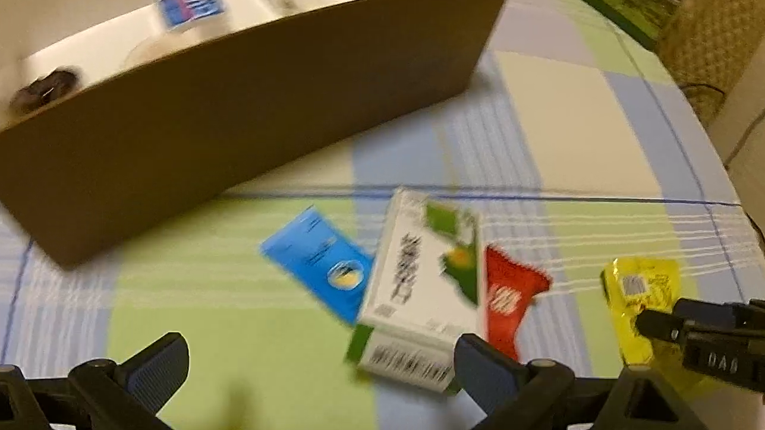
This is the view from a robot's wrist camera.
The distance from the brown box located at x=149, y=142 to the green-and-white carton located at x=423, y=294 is 147 mm.
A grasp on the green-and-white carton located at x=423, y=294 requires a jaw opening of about 53 mm.
